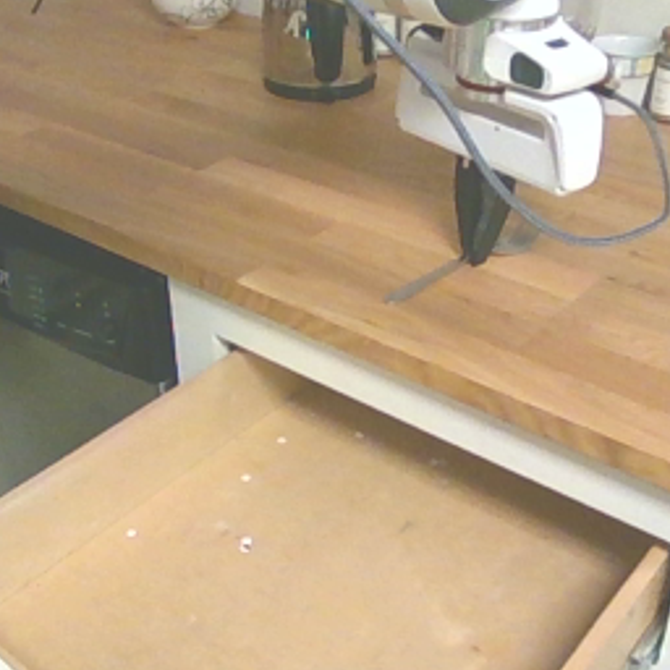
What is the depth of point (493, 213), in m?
0.858
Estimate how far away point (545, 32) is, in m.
0.766
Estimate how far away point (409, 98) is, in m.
0.881
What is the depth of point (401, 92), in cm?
88.7
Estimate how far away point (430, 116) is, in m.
0.867
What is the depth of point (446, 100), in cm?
84.9
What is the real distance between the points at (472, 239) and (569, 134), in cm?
15.9
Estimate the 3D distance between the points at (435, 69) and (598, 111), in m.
0.147
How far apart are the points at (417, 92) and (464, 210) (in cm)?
10.8
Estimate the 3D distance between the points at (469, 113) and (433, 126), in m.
0.047
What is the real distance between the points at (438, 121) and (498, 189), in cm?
7.8
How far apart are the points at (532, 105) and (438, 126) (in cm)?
11.6
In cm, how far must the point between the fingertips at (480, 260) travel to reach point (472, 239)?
2.5
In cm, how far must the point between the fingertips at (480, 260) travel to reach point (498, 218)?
4.9
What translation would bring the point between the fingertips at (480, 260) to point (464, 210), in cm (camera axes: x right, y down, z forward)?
-1.7, -4.1, -2.1
